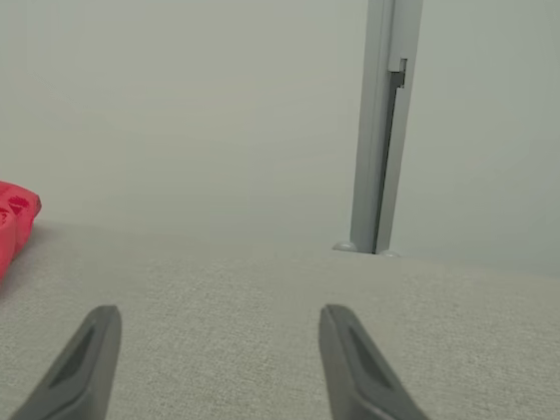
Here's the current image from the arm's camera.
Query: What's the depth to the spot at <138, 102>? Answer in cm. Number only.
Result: 79.3
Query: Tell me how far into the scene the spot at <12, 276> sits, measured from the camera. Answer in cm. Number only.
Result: 37.9
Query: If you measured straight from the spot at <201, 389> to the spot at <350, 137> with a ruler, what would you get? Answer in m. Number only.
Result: 0.529
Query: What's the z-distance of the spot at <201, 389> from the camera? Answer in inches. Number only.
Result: 10.0
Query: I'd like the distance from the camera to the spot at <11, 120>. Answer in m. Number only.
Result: 0.872
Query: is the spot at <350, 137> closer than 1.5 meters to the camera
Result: Yes.
